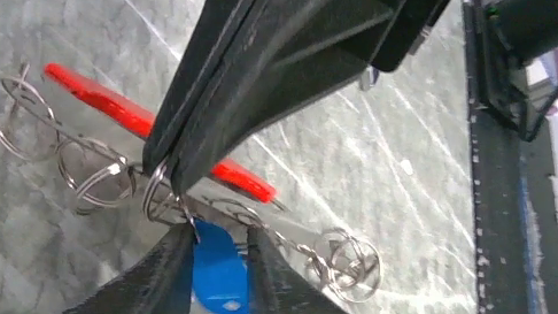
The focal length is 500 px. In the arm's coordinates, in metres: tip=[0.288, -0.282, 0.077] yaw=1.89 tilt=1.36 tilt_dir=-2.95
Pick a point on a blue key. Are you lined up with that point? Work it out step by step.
Blue key: pixel (219, 276)
Spot straight below the gripper: (204, 243)
Error right in the picture ≈ 0.006 m
Error up in the picture ≈ -0.010 m
Picture right, in the arm's axes = (cos(yaw), sin(yaw)) = (cos(1.89), sin(1.89)) = (-0.314, 0.949)
Picture up, in the arm's axes = (-sin(yaw), cos(yaw)) = (-0.949, -0.314)
Move = error right · picture right + error up · picture up = 0.006 · (-0.314, 0.949) + (-0.010) · (-0.949, -0.314) = (0.008, 0.009) m
New position = tip + move = (0.288, -0.282) + (0.008, 0.009) = (0.296, -0.273) m
Distance to move = √(0.008² + 0.009²) = 0.012 m
Lined up (within 0.02 m)? 0.012 < 0.02, so yes
